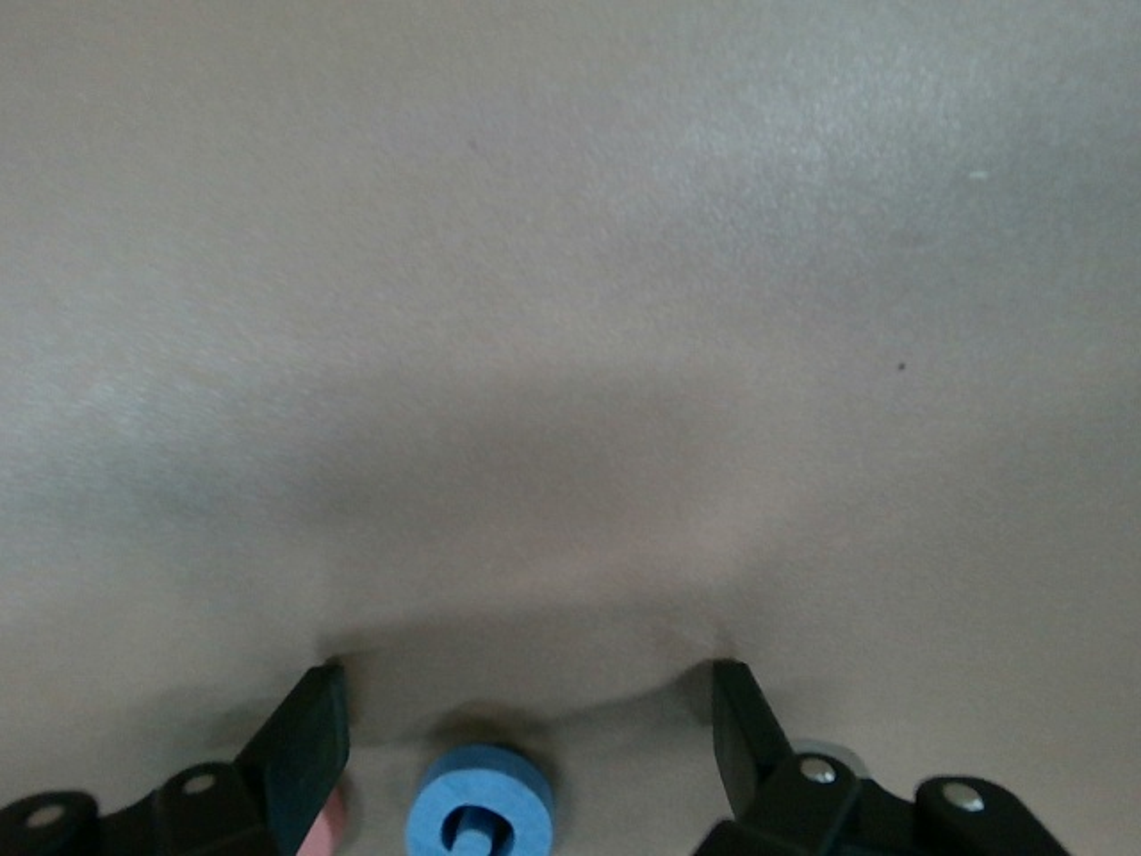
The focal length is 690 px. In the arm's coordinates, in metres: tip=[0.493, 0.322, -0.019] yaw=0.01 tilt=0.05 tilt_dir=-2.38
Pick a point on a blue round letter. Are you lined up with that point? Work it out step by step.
Blue round letter: at (478, 806)
Going straight down, the gripper lands at: (529, 682)
Error right in the image ≈ -0.010 m
Error up in the image ≈ -0.019 m
Image right, in the arm's axes = (cos(yaw), sin(yaw)) = (cos(0.01), sin(0.01)) = (1.000, 0.010)
Image up, in the arm's axes = (-sin(yaw), cos(yaw)) = (-0.010, 1.000)
Move = error right * image right + error up * image up = -0.010 * (1.000, 0.010) + (-0.019) * (-0.010, 1.000) = (-0.010, -0.019) m
Target = tip + move = (0.493, 0.322) + (-0.010, -0.019) = (0.483, 0.303) m
Length of the move = sqrt((-0.010)^2 + (-0.019)^2) = 0.021 m
Lined up (within 0.02 m)? 0.021 >= 0.02, so no
